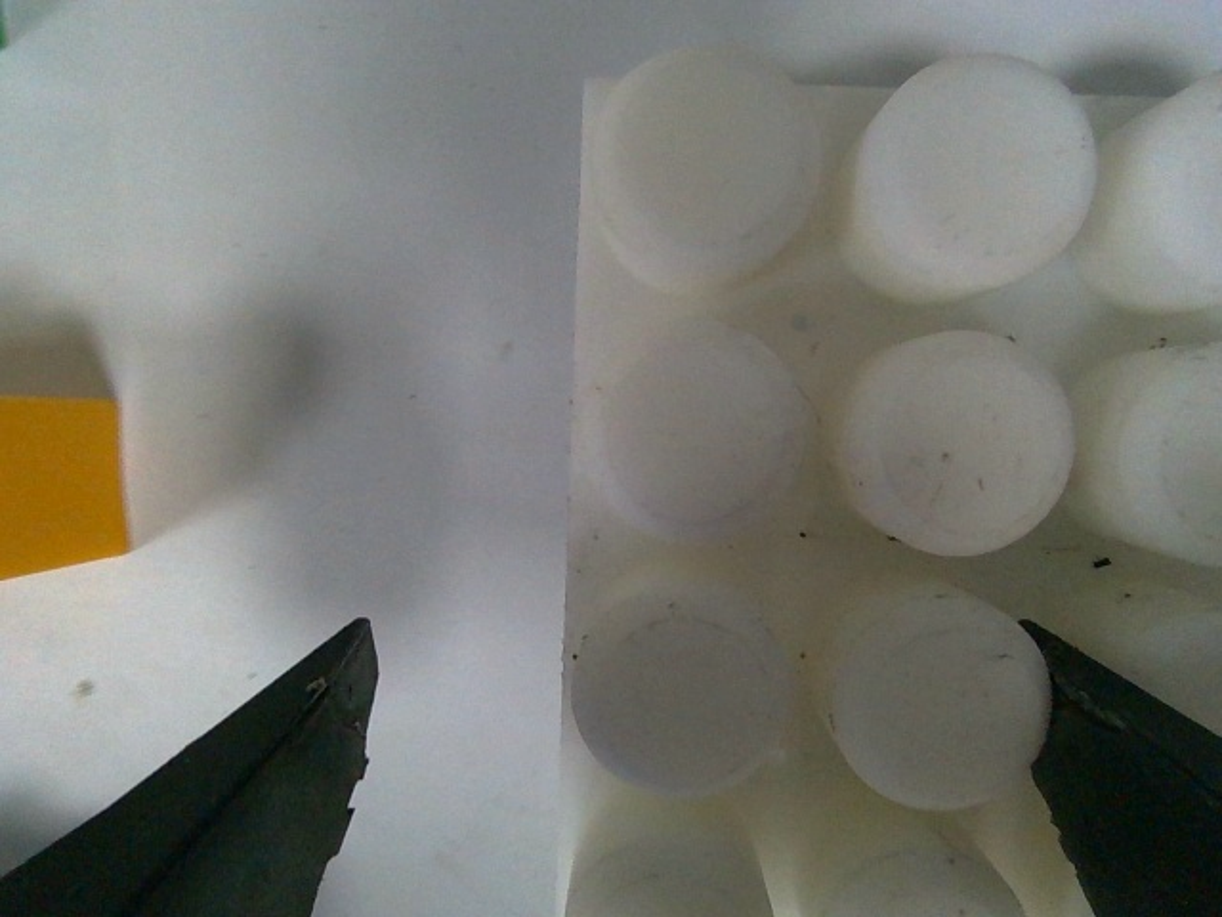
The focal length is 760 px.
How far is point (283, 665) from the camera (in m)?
0.143
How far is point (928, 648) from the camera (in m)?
0.085
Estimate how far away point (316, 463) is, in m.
0.138
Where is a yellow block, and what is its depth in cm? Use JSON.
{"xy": [62, 463], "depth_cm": 13.2}
